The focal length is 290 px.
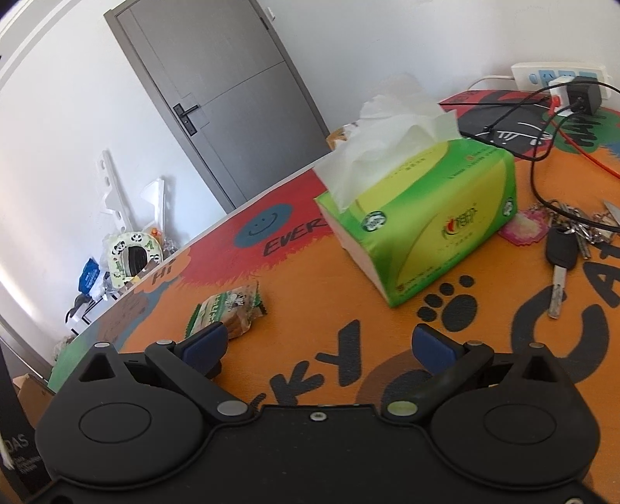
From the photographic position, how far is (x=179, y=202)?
1.715 meters

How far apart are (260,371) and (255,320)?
0.058 m

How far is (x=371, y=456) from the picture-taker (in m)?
0.043

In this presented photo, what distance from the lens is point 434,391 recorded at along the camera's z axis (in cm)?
6.2

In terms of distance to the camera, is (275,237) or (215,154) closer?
(275,237)

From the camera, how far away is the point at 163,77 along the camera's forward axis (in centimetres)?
132.5

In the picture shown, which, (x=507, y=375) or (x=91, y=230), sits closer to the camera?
(x=507, y=375)

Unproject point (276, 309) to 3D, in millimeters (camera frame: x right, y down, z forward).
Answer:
(-37, 47, 247)

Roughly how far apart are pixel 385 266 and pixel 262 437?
13.1 cm

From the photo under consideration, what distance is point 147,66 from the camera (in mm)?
1250

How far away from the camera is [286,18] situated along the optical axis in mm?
1128

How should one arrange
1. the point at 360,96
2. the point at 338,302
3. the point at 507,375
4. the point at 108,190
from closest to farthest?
the point at 507,375 < the point at 338,302 < the point at 360,96 < the point at 108,190

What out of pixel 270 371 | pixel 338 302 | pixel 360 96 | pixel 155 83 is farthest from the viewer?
pixel 155 83

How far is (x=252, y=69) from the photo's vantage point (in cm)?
148.2

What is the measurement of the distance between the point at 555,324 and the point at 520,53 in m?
0.532

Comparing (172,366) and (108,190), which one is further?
(108,190)

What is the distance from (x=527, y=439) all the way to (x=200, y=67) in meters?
1.932

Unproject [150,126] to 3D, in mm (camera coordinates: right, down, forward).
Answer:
(-1033, -792, 1437)

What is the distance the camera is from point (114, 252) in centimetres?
137.2

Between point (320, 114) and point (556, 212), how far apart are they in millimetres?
1794

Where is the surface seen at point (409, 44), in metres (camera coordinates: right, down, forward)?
(0.249, -0.580, 0.613)

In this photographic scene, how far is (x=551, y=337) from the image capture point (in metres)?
0.117

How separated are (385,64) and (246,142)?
1.136 metres
